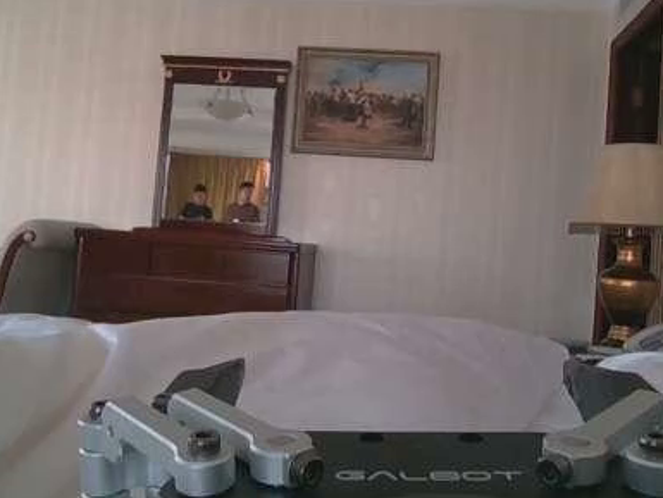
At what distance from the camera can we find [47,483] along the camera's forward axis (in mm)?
489

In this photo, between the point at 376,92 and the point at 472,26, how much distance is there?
2.128 feet

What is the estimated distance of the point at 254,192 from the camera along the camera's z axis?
378.9 cm

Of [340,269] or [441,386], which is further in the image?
[340,269]

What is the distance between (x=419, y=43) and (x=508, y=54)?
19.65 inches

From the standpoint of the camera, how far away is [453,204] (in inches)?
144.69

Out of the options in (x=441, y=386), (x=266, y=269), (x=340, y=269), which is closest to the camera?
(x=441, y=386)

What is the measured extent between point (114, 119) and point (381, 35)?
1608 millimetres

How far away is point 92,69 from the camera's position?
3.953 metres

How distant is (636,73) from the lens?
3364 millimetres

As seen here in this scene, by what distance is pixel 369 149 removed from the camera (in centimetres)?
372.9

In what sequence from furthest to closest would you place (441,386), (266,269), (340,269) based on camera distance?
(340,269) → (266,269) → (441,386)

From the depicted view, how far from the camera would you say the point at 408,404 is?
2.389ft

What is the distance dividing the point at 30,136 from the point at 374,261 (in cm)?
213.7

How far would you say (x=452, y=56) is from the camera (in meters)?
3.674

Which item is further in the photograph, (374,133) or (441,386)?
(374,133)

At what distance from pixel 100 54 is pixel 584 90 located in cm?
276.3

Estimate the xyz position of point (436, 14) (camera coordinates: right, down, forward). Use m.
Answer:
(0.589, -1.311, 3.683)

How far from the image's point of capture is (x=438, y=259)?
368.5cm

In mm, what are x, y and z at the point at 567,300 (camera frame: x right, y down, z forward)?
(1279, 280, 3588)

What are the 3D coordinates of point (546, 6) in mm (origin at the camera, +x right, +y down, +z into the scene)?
(1193, -1346, 3603)

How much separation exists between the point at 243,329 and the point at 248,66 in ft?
10.682

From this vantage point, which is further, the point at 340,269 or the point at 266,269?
the point at 340,269
